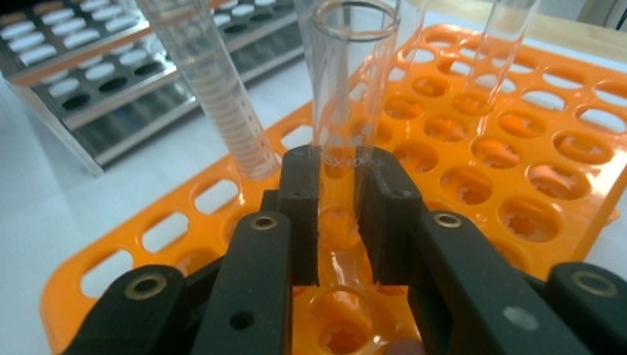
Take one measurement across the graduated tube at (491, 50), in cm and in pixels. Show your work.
Real size ≈ 1.5 cm
Edge pixels: (479, 45), (513, 61)
Apparent size = √((513 - 479)² + (61 - 45)²) = 38 px
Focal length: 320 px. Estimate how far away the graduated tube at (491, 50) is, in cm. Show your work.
Depth = focal length · real size / apparent size = 320 · 1.5 / 38 = 12.6 cm
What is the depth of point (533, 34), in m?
0.315
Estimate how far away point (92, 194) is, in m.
0.199
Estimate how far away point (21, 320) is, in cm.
15.1
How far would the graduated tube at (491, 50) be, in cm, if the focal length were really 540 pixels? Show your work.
Depth = focal length · real size / apparent size = 540 · 1.5 / 38 = 21.3 cm
